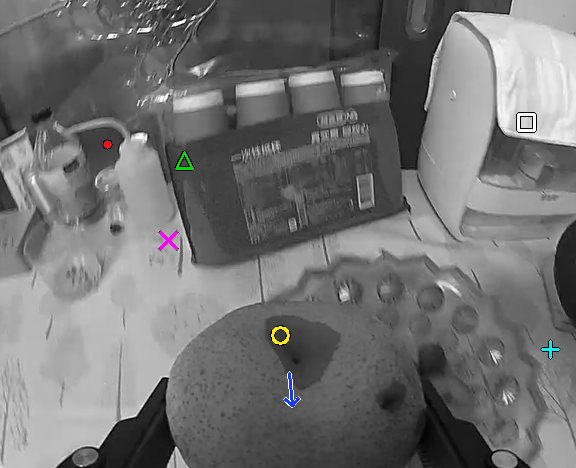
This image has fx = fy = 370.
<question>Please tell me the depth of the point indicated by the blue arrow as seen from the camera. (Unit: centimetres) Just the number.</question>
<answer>7.5</answer>
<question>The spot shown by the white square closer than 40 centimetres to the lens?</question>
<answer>yep</answer>
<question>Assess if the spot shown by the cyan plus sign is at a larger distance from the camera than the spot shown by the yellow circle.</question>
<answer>yep</answer>
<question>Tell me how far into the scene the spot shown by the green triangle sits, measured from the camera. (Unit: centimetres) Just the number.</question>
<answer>36.7</answer>
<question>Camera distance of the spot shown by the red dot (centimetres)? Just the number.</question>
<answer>49.4</answer>
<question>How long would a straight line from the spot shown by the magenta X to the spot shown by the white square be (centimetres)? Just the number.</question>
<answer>45.6</answer>
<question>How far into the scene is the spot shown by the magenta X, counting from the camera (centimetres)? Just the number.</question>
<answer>48.6</answer>
